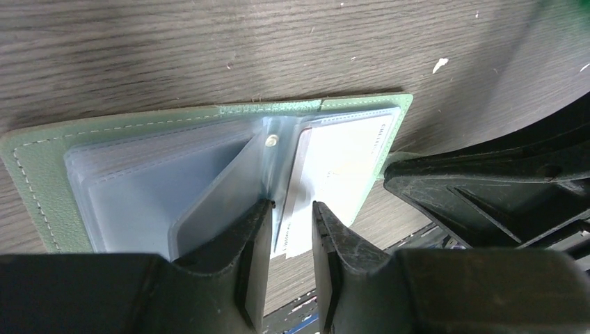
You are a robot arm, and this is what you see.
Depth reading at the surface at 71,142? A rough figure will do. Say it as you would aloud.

eighty-six millimetres

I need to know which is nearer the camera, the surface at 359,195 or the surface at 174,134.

the surface at 174,134

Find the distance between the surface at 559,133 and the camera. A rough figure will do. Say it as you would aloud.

one hundred fifty-seven millimetres

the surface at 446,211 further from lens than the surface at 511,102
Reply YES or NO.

NO

